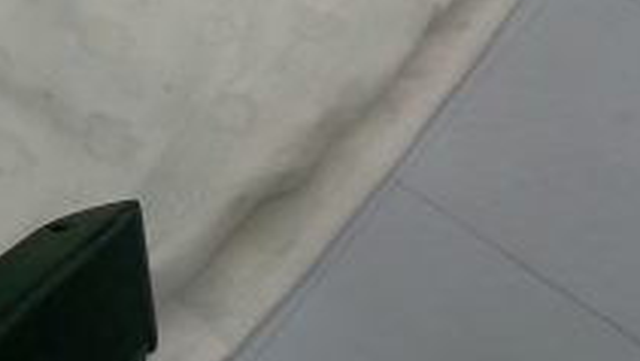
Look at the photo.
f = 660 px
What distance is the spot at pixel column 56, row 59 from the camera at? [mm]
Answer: 225 millimetres
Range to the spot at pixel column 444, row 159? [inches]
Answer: 7.4 inches
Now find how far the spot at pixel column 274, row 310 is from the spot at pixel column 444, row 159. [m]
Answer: 0.063 metres
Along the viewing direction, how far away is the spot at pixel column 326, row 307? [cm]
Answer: 17.7 centimetres
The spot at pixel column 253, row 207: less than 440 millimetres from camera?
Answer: yes
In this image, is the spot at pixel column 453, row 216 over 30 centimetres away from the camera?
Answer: no
